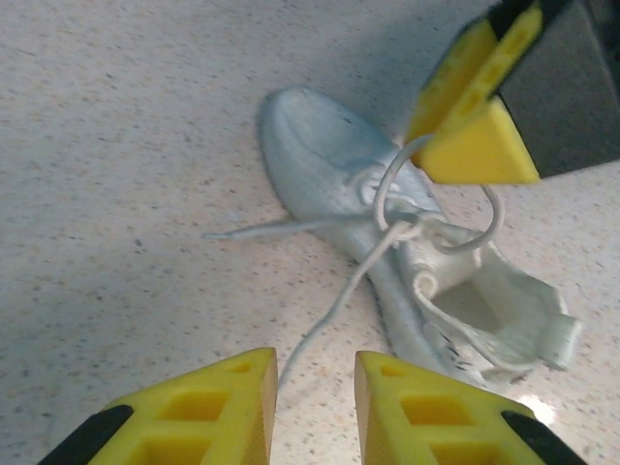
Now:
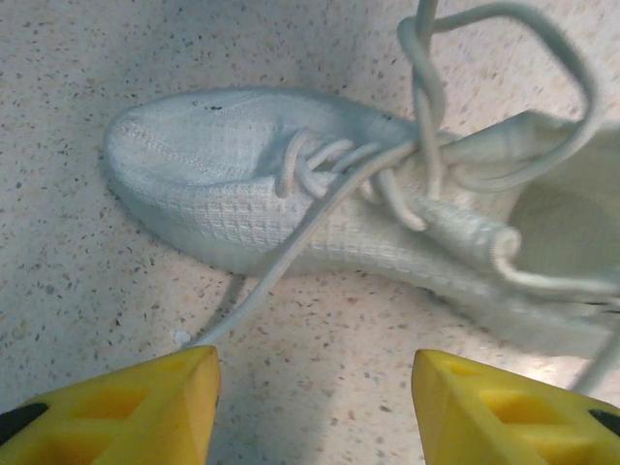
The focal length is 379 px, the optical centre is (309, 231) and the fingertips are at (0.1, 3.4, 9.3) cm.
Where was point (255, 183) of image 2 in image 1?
[337, 169]
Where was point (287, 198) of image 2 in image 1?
[346, 188]
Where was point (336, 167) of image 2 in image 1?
[383, 193]
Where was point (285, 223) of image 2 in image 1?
[336, 199]
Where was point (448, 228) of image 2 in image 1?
[406, 254]
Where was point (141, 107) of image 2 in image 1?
[310, 89]
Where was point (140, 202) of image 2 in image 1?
[273, 134]
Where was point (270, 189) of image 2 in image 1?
[342, 178]
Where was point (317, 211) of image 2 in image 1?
[356, 208]
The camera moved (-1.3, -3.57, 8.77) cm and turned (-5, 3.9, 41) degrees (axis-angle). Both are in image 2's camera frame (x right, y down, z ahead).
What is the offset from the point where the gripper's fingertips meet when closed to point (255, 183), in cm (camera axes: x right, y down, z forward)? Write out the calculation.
Match in image 1: (337, 169)
Lens distortion: small
With the camera's turn undone = (337, 169) rotated by (5, -3.9, -41) degrees = (254, 143)
Parallax in y = 143 - 183 = -40 px
Pixels from centre = 143 - 231 = -88 px
Depth = (focal length * move down - pixels from centre * move ahead) / parallax = (379 * (-3.57) - (-88) * 8.77) / (-40) = (-1353.03 - (-771.76)) / (-40) = -581.27 / (-40) = 14.5 cm
Right of the camera = (x - centre x) * depth / focal length = (255 - 309) * 14.5 / 379 = -2.1 cm
Down from the camera = (y - centre y) * depth / focal length = (183 - 231) * 14.5 / 379 = -1.8 cm
Offset = (right, down, depth) - fingertips = (-2.1, -1.8, 14.5) - (0.1, 3.4, 9.3) = (-2.2, -5.2, 5.2) cm
Between the fingers? no
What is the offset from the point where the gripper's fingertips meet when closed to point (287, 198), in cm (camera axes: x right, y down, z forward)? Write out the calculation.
Match in image 1: (346, 188)
Lens distortion: small
With the camera's turn undone = (346, 188) rotated by (5, -3.9, -41) degrees = (273, 152)
Parallax in y = 152 - 198 = -46 px
Pixels from centre = 152 - 231 = -79 px
Depth = (focal length * move down - pixels from centre * move ahead) / parallax = (379 * (-3.57) - (-79) * 8.77) / (-46) = (-1353.03 - (-692.83)) / (-46) = -660.2 / (-46) = 14.4 cm
Right of the camera = (x - centre x) * depth / focal length = (287 - 309) * 14.4 / 379 = -0.8 cm
Down from the camera = (y - centre y) * depth / focal length = (198 - 231) * 14.4 / 379 = -1.3 cm
Offset = (right, down, depth) - fingertips = (-0.8, -1.3, 14.4) - (0.1, 3.4, 9.3) = (-0.9, -4.7, 5.1) cm
Between the fingers? no
